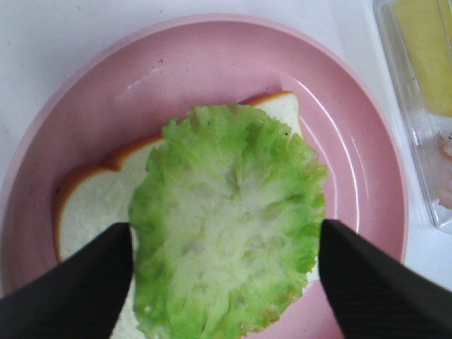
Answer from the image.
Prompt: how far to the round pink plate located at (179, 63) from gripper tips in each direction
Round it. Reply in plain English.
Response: Move 2 cm left, 5 cm up and 8 cm forward.

